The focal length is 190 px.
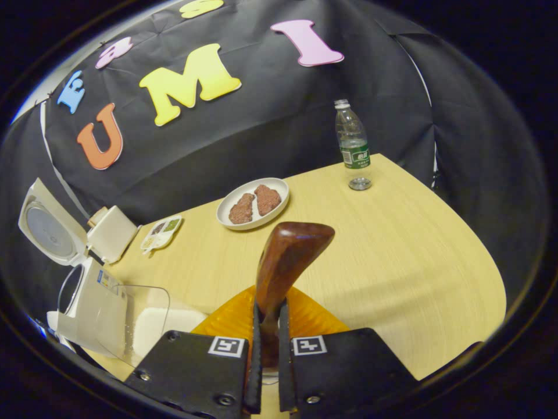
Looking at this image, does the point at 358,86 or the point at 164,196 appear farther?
the point at 164,196

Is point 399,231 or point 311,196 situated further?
point 311,196

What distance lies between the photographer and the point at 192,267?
360 millimetres

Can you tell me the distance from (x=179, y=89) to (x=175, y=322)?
77.8 centimetres

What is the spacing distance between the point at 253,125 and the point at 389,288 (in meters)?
0.614

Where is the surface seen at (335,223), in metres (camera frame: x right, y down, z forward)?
(0.106, 0.030, 0.339)

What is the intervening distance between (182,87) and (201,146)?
0.946ft

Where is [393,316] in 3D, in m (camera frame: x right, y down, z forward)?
(0.145, 0.147, 0.162)

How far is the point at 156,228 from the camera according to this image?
566mm

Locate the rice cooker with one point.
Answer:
(90, 297)

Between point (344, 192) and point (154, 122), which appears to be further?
point (154, 122)

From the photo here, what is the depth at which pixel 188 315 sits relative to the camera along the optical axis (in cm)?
24.4

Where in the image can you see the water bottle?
(353, 145)

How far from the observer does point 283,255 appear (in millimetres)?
82

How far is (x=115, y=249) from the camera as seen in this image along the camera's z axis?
48.2cm

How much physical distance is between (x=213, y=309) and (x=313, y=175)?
45.2cm

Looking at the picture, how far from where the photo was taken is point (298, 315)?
0.096 metres

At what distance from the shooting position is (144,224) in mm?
733

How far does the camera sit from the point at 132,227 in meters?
0.610
